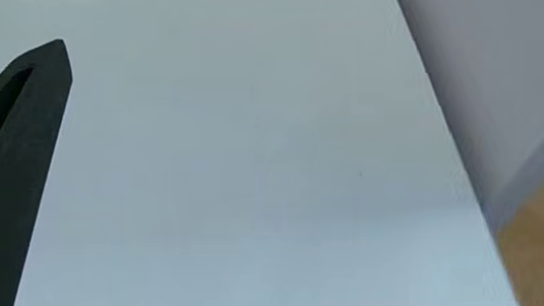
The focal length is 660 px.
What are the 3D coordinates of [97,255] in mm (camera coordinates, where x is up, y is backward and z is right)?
(-66, -421, -113)

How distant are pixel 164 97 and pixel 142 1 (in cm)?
12.4

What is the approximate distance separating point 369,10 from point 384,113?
165mm

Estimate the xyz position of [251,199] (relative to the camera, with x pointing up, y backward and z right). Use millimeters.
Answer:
(-34, -500, -16)

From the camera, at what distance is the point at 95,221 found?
1.432ft

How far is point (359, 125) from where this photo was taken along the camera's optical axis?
0.597 meters

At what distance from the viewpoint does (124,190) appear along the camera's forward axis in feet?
1.511

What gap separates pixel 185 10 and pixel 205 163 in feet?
0.610

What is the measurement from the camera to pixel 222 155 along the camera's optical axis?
1.700 ft

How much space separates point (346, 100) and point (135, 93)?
0.661 ft

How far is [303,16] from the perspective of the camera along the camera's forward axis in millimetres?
688

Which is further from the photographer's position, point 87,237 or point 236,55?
point 236,55

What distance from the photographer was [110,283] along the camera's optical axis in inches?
16.26

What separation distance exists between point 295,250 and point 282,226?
0.021 m

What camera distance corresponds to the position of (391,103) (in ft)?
2.107

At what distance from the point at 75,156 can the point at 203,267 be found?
0.122 meters

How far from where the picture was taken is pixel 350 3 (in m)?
0.739

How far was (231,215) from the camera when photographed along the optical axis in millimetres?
483

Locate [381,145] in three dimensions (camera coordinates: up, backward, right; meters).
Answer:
(0.007, -0.590, 0.094)
